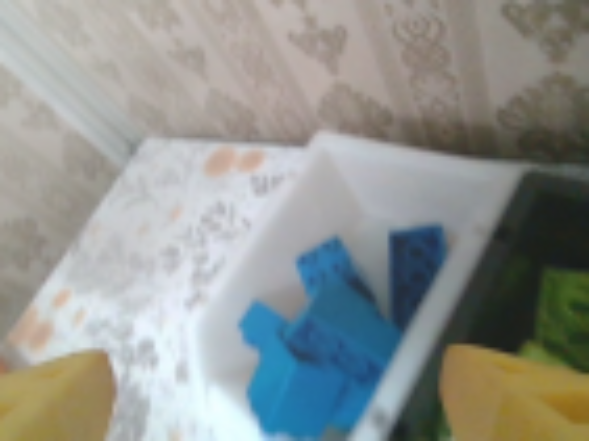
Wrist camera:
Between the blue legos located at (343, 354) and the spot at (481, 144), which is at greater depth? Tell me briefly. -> I think the spot at (481, 144).
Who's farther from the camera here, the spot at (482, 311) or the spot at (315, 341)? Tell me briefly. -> The spot at (315, 341) is the more distant one.
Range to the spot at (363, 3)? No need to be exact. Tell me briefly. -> The depth is 257 millimeters.
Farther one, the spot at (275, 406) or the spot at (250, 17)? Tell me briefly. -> The more distant is the spot at (250, 17).
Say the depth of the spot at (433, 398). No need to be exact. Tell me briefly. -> Approximately 165 millimeters.
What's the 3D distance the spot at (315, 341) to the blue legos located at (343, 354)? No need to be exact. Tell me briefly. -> It comes to 14 millimeters.
